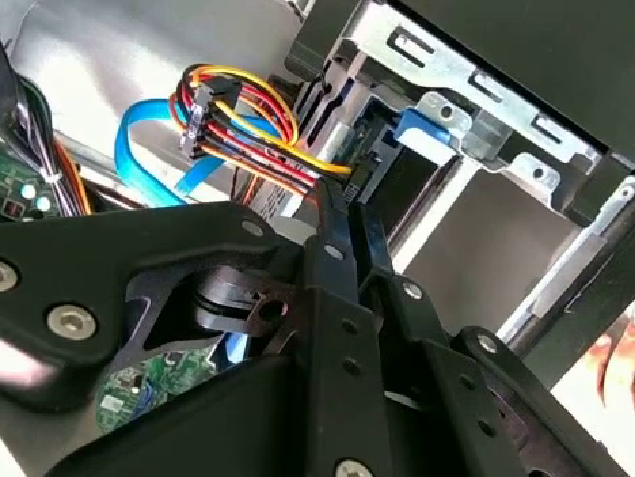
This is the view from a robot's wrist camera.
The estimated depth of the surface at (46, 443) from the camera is 0.065m.
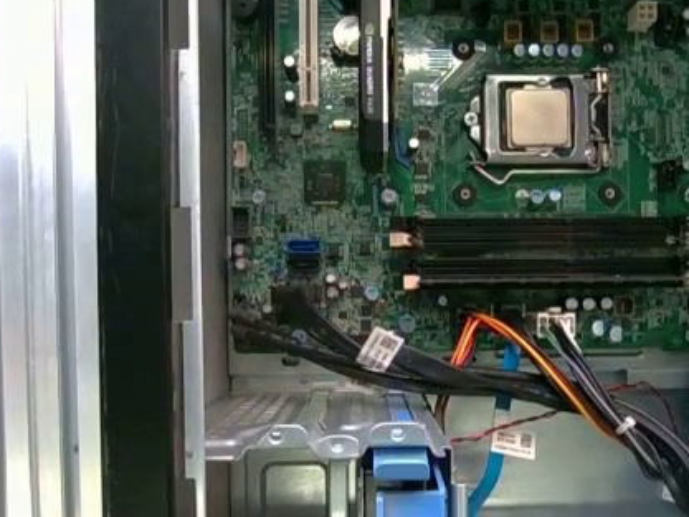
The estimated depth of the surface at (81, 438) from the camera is 0.350m.
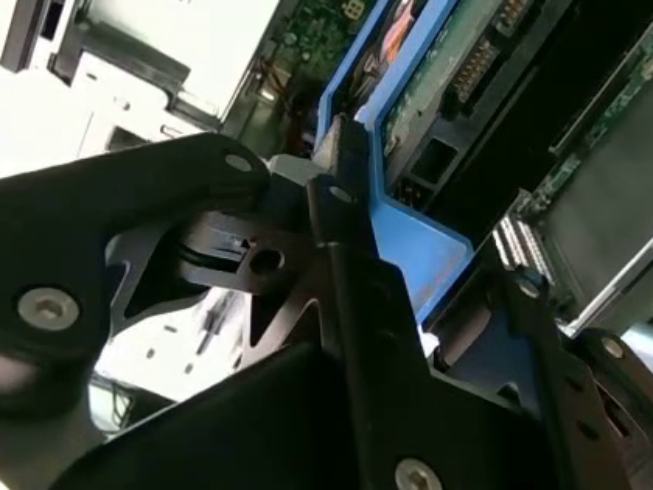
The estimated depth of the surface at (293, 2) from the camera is 0.416m.
